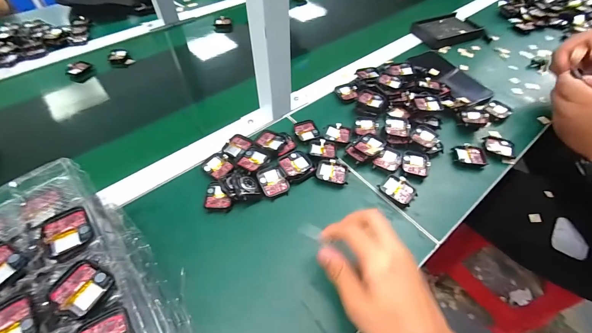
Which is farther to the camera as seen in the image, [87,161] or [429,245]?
[87,161]

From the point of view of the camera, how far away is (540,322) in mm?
891

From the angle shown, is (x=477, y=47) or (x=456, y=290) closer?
(x=477, y=47)

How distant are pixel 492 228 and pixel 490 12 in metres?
0.53

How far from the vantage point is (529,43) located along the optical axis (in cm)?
62.6

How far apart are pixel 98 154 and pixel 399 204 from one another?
0.42 m

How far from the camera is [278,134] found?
0.42 m

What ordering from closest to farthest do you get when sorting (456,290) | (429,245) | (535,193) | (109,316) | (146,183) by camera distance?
(109,316) → (429,245) → (146,183) → (535,193) → (456,290)

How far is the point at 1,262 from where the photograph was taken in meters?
0.23

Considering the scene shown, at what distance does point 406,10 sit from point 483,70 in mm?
1324

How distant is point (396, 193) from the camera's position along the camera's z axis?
1.207 ft

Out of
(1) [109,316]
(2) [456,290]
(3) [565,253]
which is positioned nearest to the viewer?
(1) [109,316]

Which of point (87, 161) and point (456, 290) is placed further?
point (456, 290)

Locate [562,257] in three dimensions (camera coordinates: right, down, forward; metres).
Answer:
(0.507, 0.174, 0.520)

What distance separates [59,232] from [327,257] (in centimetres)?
24.9

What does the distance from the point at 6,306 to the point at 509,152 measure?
594 millimetres

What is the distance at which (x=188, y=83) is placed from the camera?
0.81 meters

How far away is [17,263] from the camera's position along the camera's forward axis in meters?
0.23

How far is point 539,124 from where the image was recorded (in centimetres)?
46.7

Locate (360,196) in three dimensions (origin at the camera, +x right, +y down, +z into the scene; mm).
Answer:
(89, 41, 373)

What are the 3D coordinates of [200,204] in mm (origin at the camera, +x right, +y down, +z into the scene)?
(-126, 50, 361)

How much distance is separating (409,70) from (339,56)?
2.687 feet

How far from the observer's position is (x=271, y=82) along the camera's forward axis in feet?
1.33
